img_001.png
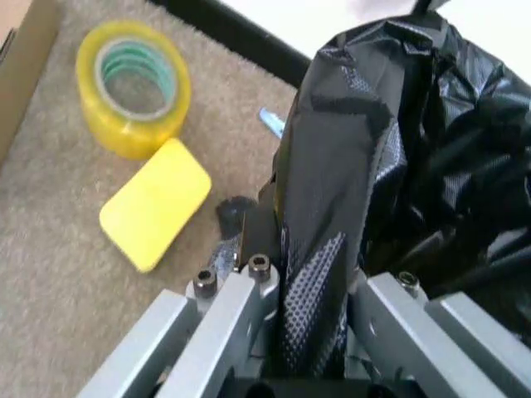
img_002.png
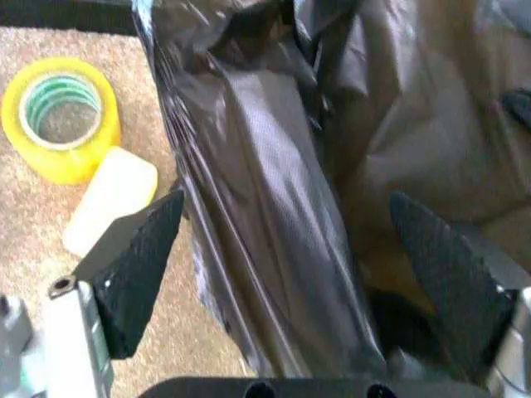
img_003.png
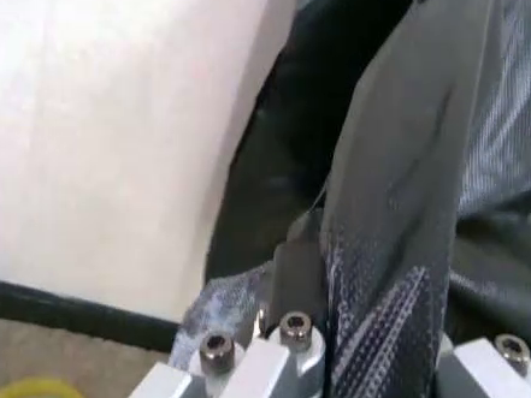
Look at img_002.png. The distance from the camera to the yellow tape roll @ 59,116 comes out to 14.6 inches.
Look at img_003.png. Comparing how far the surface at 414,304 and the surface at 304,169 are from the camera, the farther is the surface at 304,169.
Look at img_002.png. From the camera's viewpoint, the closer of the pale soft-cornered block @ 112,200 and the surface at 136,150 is the pale soft-cornered block @ 112,200.
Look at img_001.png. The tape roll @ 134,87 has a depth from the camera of 13.8 inches.
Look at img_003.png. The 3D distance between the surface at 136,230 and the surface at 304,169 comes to 8.3 inches.
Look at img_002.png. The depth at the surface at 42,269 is 12.5 inches.
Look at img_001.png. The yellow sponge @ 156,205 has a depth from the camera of 11.7 inches.
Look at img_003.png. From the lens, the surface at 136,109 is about 14.3 inches away.
